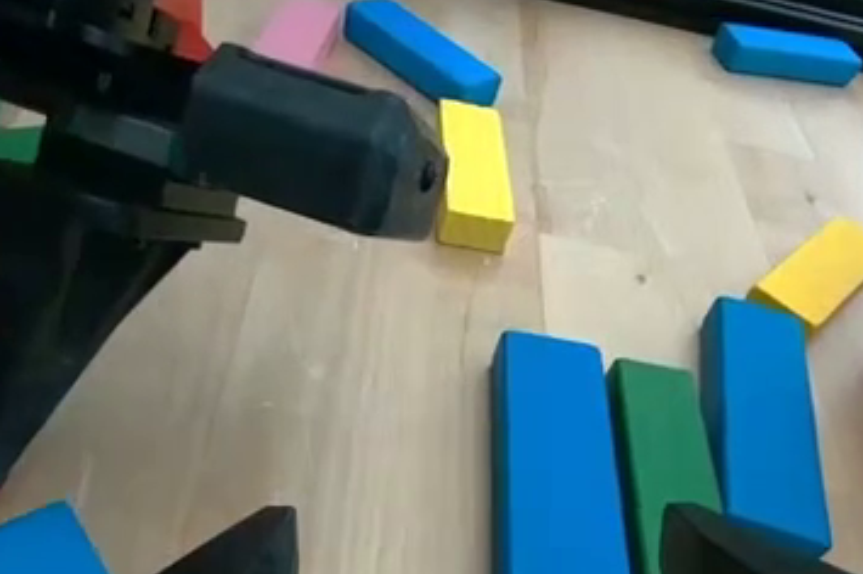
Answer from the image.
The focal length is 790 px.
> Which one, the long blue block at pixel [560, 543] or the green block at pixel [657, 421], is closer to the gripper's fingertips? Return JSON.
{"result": "long blue block"}
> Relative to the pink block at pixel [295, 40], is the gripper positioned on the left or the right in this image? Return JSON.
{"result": "right"}
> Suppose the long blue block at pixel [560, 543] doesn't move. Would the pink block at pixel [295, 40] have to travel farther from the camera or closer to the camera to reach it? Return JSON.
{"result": "closer"}
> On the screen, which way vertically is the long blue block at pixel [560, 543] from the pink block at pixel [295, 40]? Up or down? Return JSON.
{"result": "down"}
